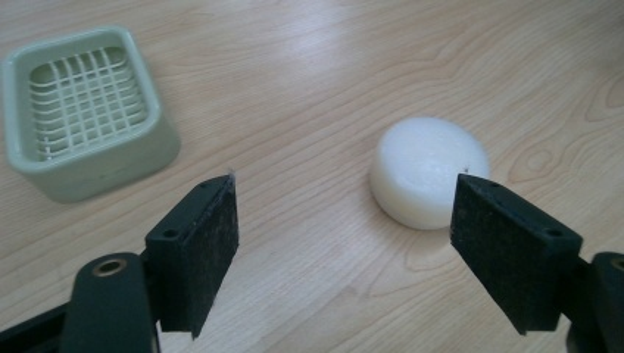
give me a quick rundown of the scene A light wood-grain surface fills the view, with a pale green gridded basket at upper left and a smooth, rounded white object right of centre. Two black gripper fingers reach in from the bottom corners, and the white object is partly behind the right one.
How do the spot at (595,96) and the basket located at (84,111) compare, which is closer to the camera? The basket located at (84,111)
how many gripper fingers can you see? There are two gripper fingers in view.
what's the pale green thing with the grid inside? A small plastic basket.
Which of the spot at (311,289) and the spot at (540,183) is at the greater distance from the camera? The spot at (540,183)
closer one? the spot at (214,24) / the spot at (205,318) The spot at (205,318)
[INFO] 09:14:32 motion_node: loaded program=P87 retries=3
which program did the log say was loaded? The log says program P87 was loaded.
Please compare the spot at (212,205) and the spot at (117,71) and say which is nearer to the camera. The spot at (212,205)
